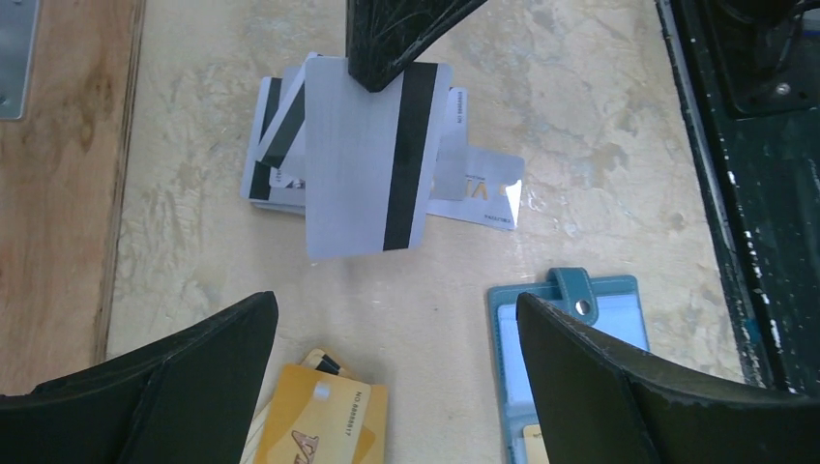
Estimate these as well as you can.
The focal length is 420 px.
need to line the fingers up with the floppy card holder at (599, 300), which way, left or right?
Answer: Right.
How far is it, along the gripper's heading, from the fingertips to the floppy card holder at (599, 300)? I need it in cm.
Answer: 7.1 cm.
